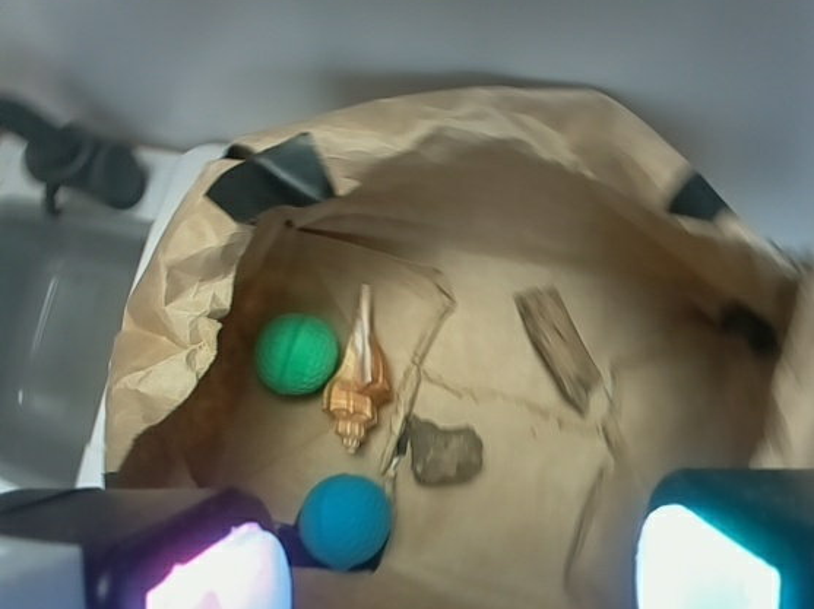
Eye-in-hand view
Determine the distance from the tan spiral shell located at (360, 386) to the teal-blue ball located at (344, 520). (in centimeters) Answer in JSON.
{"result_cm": 6.1}
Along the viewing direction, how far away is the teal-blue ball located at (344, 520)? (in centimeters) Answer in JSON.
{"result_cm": 21.1}
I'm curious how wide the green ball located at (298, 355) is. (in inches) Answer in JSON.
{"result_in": 1.6}
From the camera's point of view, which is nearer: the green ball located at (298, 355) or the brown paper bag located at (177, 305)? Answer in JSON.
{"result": "brown paper bag"}
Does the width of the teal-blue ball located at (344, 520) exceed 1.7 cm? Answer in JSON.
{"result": true}
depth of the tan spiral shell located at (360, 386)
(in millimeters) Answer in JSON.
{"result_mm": 228}
